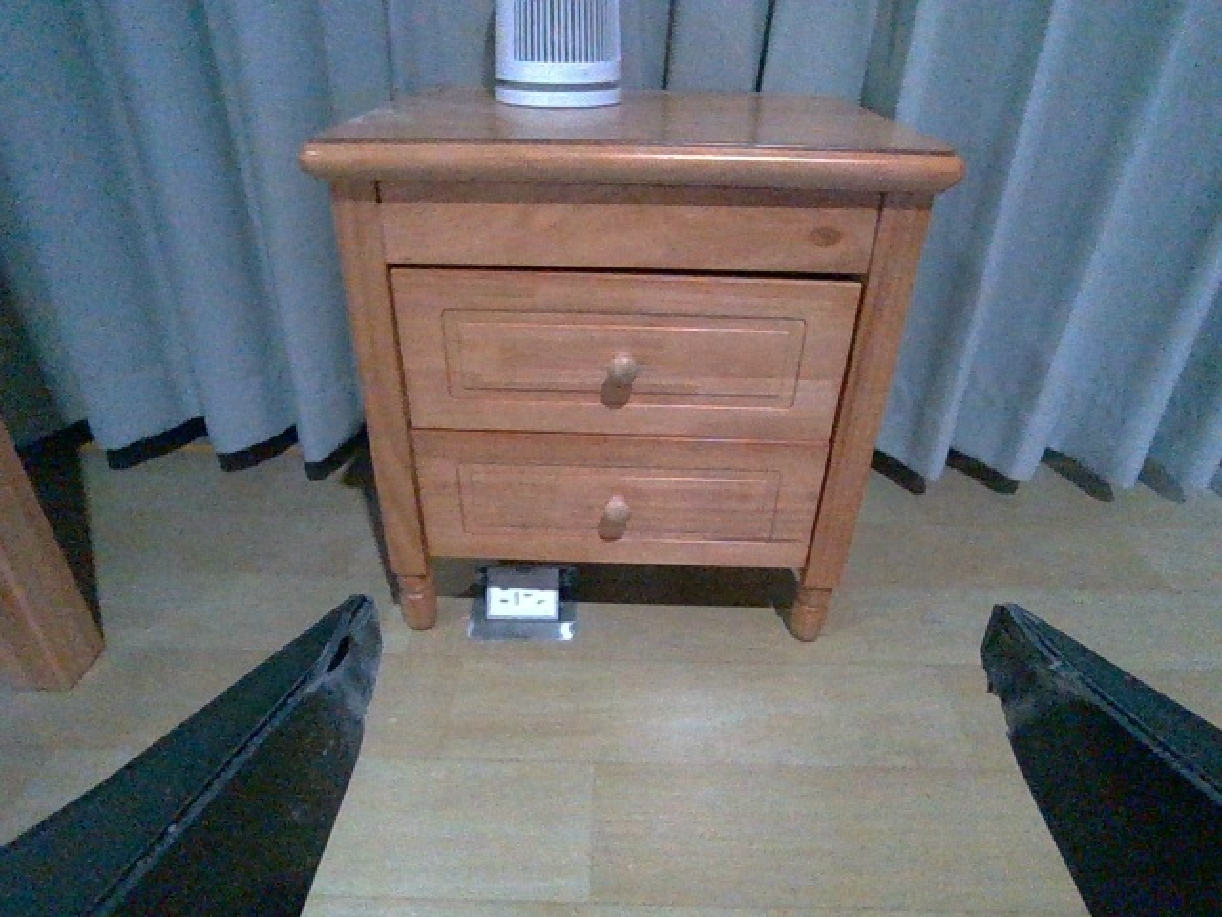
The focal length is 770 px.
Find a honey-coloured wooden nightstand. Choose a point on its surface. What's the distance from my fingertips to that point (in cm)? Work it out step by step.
Where the fingertips would meet: at (677, 630), depth ≈ 10.2 cm
Honey-coloured wooden nightstand: at (625, 310), depth ≈ 58.8 cm
Ahead = object depth − fingertip depth = 58.8 − 10.2 = 48.6 cm
Right of the fingertips ≈ 0.3 cm
Down from the fingertips ≈ -14.4 cm
Distance = √(ahead² + right² + down²) = √(48.6² + 0.3² + (-14.4)²) = 50.7 cm
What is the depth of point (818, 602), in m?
0.76
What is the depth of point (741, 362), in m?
0.61
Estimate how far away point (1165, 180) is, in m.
0.80
